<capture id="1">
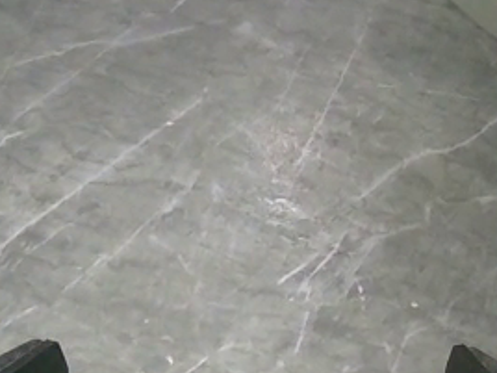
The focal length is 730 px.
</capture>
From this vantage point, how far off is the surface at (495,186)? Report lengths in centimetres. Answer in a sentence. The camera is separated from the surface at (495,186) by 35.7 centimetres.
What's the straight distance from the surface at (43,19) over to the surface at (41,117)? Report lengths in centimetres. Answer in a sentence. Measured point to point, the surface at (43,19) and the surface at (41,117) are 5.5 centimetres apart.
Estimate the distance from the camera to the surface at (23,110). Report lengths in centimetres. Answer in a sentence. Along the camera's viewing axis, the surface at (23,110) is 38.5 centimetres out.
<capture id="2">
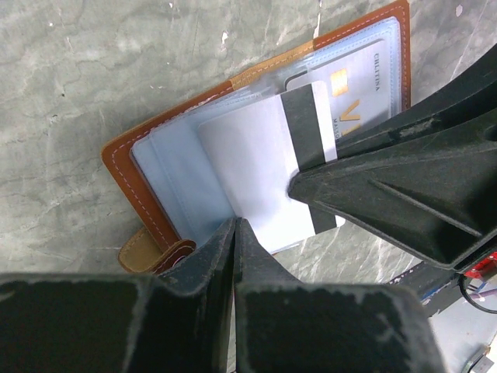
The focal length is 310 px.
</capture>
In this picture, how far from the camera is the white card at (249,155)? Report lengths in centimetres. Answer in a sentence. In this image, the depth of the white card at (249,155) is roughly 13.1 centimetres.
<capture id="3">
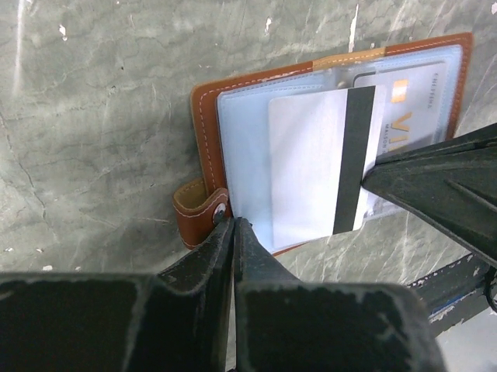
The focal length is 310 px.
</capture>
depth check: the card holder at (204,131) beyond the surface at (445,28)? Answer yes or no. no
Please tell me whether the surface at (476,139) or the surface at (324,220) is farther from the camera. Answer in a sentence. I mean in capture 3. Measured from the camera, the farther of the surface at (476,139) and the surface at (324,220) is the surface at (324,220).
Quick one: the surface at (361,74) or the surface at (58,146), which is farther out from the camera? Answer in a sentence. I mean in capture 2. Seen from the camera, of the surface at (58,146) and the surface at (361,74) the further one is the surface at (361,74).
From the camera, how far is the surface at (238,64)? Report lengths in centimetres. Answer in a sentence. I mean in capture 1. The surface at (238,64) is at a depth of 38.5 centimetres.
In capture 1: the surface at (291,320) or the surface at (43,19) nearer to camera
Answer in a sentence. Of the surface at (291,320) and the surface at (43,19), the one in front from the camera's view is the surface at (291,320).
